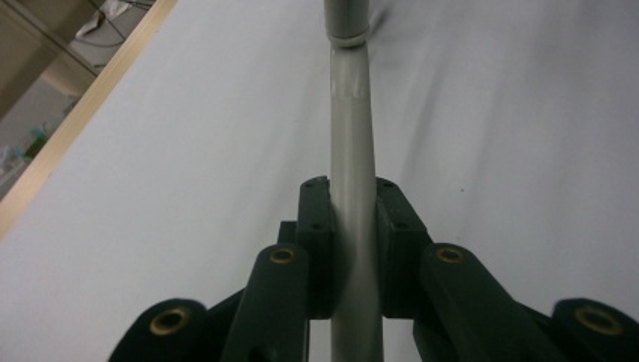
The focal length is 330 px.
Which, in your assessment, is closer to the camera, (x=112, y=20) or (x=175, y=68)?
(x=175, y=68)

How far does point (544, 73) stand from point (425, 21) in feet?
0.312

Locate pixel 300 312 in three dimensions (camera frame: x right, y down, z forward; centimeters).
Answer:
(-0.3, 2.3, 5.6)

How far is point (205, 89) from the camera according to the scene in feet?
0.993

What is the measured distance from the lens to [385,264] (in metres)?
0.080

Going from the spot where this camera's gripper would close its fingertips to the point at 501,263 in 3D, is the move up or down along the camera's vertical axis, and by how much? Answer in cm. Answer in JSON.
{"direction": "down", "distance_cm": 3.3}

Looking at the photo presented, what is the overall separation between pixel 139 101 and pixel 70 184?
102 millimetres

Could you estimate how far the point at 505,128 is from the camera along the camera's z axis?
0.627 ft

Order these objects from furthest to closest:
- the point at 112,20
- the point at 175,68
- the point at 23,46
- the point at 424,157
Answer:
the point at 112,20, the point at 23,46, the point at 175,68, the point at 424,157

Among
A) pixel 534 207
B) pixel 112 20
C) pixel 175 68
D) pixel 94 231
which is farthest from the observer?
pixel 112 20

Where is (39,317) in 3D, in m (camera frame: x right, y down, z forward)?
(-0.209, 0.102, 0.243)

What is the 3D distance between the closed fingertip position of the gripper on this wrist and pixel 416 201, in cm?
8.8

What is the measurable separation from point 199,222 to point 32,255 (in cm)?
16.9

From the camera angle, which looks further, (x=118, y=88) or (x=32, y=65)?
(x=32, y=65)

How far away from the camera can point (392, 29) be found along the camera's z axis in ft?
0.850

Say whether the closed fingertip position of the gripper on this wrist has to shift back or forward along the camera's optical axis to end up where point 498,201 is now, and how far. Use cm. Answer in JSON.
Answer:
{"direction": "forward", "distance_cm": 6.1}

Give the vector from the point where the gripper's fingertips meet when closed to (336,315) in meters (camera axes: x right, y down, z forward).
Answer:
(-0.005, 0.027, -0.031)

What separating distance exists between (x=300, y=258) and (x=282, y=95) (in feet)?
0.703

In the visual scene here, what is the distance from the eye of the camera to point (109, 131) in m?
0.323

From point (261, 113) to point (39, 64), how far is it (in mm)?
1481

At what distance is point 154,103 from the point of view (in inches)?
12.61

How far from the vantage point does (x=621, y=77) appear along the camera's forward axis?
0.183 meters

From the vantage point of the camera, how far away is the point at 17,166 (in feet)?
5.067

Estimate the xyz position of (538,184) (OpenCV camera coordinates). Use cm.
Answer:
(11.6, 0.2, 17.1)

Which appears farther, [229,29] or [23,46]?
[23,46]

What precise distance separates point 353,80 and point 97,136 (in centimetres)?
31.2

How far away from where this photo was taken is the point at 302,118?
0.247m
